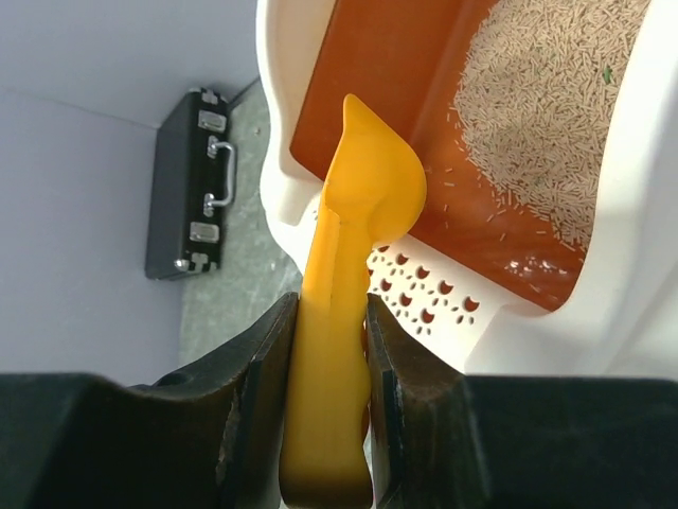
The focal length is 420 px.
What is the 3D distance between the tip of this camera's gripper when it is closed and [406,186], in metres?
0.066

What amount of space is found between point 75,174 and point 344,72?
64.2 cm

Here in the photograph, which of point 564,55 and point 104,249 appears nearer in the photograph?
point 564,55

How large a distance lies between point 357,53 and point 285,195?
0.374ft

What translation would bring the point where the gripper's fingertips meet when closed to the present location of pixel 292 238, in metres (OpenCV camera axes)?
(-0.033, -0.029, 0.144)

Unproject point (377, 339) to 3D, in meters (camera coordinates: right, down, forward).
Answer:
(0.007, 0.021, 0.100)

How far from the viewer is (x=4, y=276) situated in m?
0.646

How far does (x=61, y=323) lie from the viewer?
27.04 inches

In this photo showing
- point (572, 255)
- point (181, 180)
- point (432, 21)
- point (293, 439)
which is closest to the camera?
point (293, 439)

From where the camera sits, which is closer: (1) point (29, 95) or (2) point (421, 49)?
(2) point (421, 49)

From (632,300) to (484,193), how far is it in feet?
0.598

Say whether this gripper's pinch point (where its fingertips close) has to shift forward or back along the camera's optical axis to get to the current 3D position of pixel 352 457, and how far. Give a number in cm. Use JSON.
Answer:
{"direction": "back", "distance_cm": 5.3}

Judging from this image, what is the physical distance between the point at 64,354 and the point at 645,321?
804 mm

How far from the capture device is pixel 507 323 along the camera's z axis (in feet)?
0.499

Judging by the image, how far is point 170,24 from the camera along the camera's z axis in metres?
0.541

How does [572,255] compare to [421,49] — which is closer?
[572,255]

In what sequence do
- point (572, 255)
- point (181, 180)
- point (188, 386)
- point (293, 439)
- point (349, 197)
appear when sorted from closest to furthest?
point (188, 386) < point (293, 439) < point (349, 197) < point (572, 255) < point (181, 180)

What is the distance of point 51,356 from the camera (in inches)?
26.44

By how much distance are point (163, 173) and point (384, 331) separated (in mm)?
737

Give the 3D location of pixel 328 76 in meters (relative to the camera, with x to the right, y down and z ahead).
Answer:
(-0.013, -0.123, 0.290)

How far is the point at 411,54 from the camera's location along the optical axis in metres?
0.315

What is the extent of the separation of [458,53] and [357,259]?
0.255 m

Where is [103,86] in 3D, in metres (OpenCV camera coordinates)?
(-0.405, -0.275, 0.684)

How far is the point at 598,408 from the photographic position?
3.2 centimetres

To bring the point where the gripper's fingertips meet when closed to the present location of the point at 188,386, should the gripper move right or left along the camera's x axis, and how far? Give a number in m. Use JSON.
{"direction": "left", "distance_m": 0.021}

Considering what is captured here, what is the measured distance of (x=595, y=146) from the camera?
0.776 ft

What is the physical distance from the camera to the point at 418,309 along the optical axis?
20.3 cm
